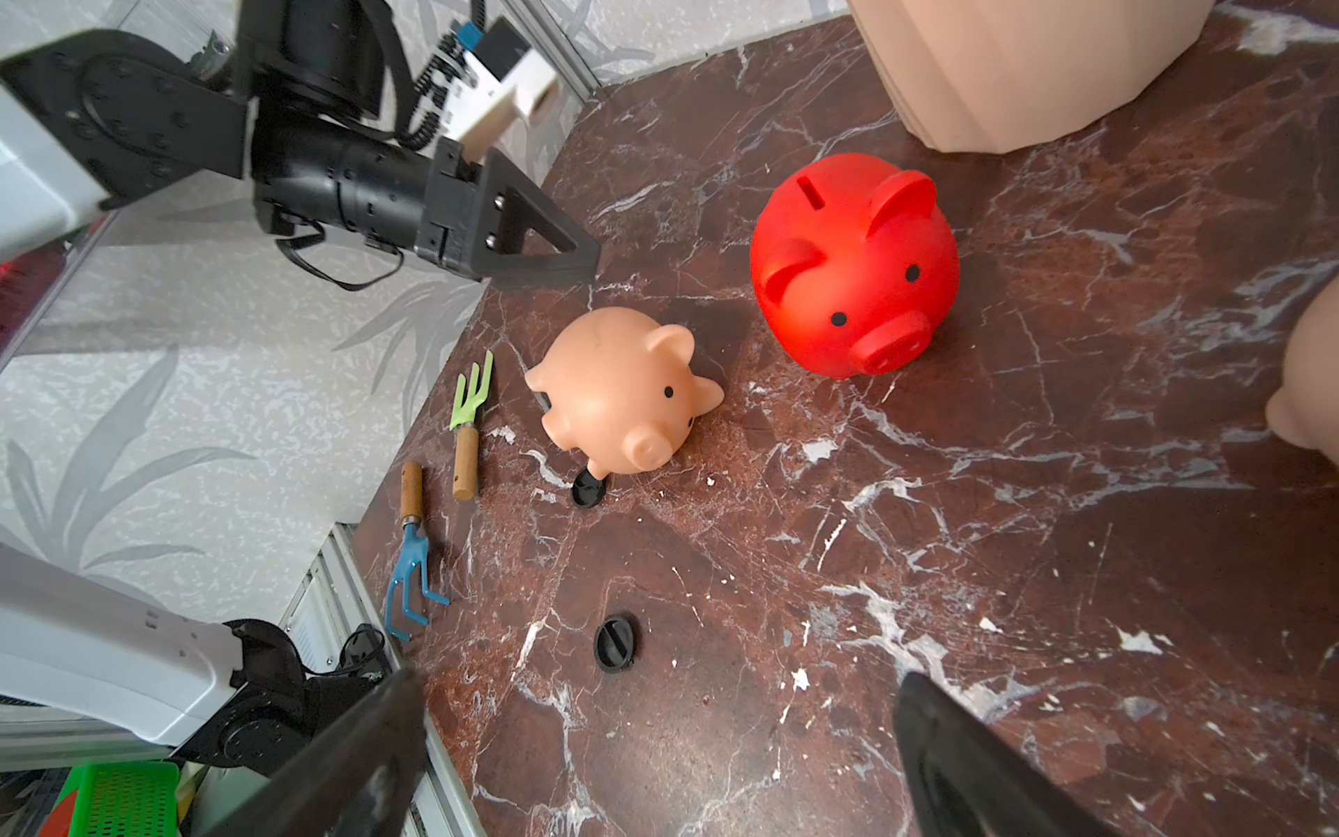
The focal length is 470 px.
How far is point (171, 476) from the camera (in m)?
0.559
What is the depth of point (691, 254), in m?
0.440
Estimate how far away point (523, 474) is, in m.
0.470
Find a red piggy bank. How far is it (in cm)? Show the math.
Pixel: (853, 254)
Opposite edges: (815, 162), (893, 369)
Span in pixels = sqrt((893 - 815)^2 + (369 - 162)^2) = 221 px
Real span ≈ 11.0 cm
Depth = focal length * real span / span in pixels = 470 * 11.0 / 221 = 23.4 cm
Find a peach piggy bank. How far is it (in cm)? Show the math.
Pixel: (625, 390)
Opposite edges: (561, 332), (682, 442)
Span in pixels = sqrt((682 - 561)^2 + (442 - 332)^2) = 164 px
Real span ≈ 10.6 cm
Depth = focal length * real span / span in pixels = 470 * 10.6 / 164 = 30.4 cm
